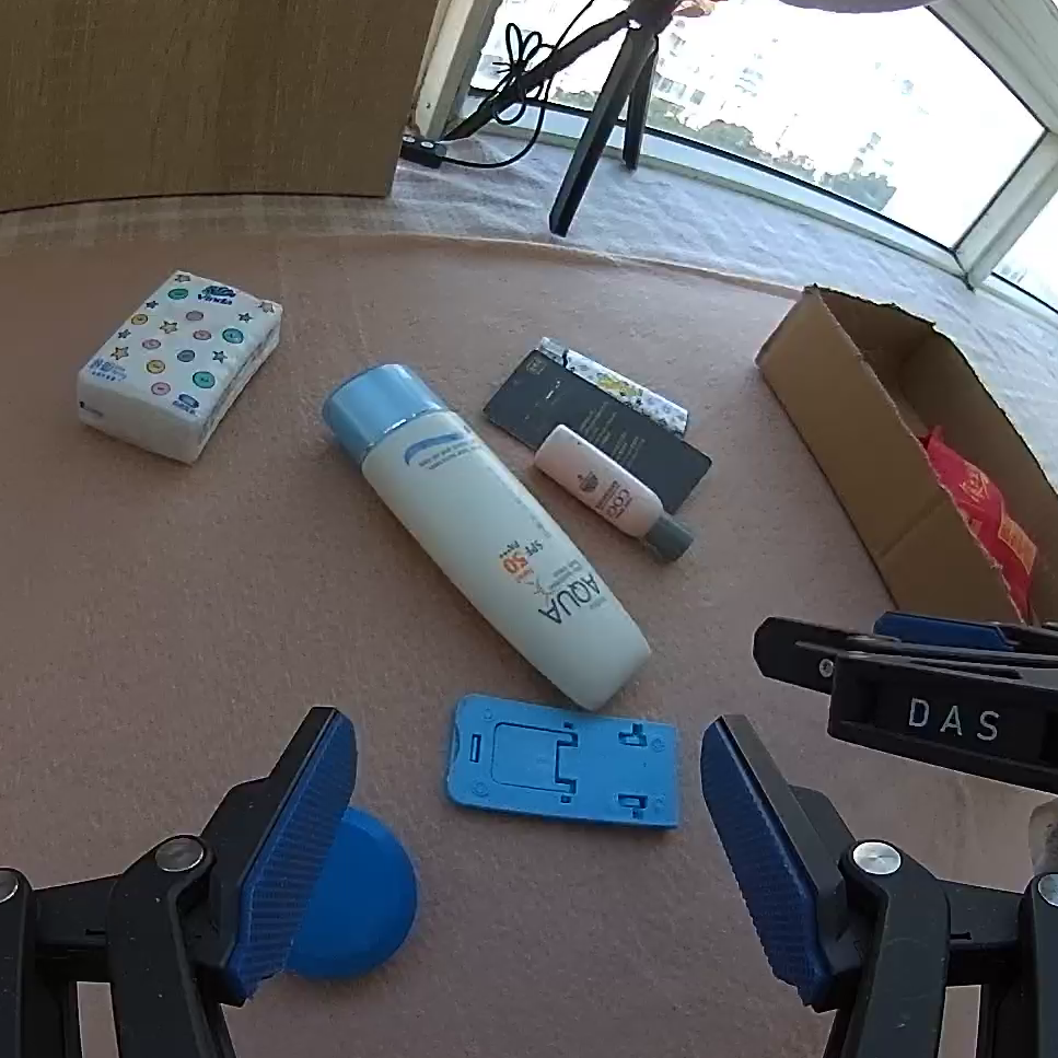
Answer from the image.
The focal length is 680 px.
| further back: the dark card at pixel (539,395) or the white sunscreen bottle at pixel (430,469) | The dark card |
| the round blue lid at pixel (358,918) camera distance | 15.1cm |
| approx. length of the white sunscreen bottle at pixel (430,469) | 14.3cm |
